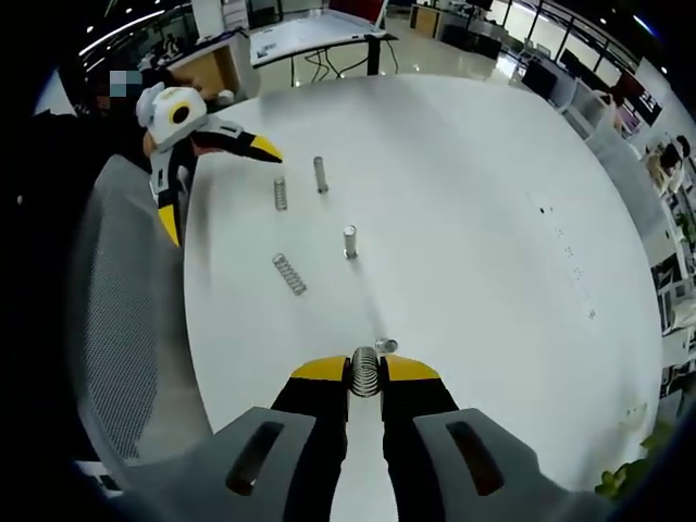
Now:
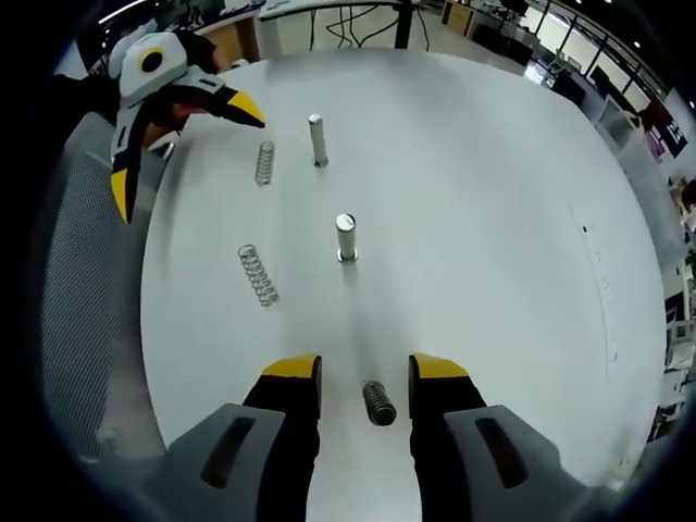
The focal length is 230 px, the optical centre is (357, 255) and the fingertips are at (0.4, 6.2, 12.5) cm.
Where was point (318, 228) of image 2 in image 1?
[327, 238]
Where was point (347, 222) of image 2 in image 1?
[350, 230]
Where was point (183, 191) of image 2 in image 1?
[213, 221]
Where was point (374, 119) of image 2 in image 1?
[360, 148]
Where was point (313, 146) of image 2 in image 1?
[316, 177]
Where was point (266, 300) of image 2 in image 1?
[297, 291]
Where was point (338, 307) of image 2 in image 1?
[351, 293]
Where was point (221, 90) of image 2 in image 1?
[241, 135]
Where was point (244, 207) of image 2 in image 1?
[269, 228]
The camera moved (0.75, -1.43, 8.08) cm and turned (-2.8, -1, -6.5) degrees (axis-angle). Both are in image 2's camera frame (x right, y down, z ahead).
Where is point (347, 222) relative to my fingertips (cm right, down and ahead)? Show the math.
Match in image 1: (350, 230)
Lens distortion: too large to triangulate
Depth ~ 13.4 cm
Right of the camera = (x - centre x) * depth / focal length = (347 - 357) * 13.4 / 230 = -0.6 cm
Down from the camera = (y - centre y) * depth / focal length = (222 - 255) * 13.4 / 230 = -1.9 cm
Offset = (right, down, depth) - fingertips = (-0.6, -1.9, 13.4) - (0.4, 6.2, 12.5) = (-1.0, -8.1, 0.9) cm
Between the fingers? no
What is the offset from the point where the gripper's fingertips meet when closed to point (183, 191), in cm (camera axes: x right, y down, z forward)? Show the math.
Match in image 1: (213, 221)
Lens distortion: too large to triangulate
Depth ~ 21.0 cm
Right of the camera ~ -20.9 cm
Down from the camera ~ -7.6 cm
Offset = (right, down, depth) - fingertips = (-20.9, -7.6, 21.0) - (0.4, 6.2, 12.5) = (-21.3, -13.8, 8.5) cm
Between the fingers? no
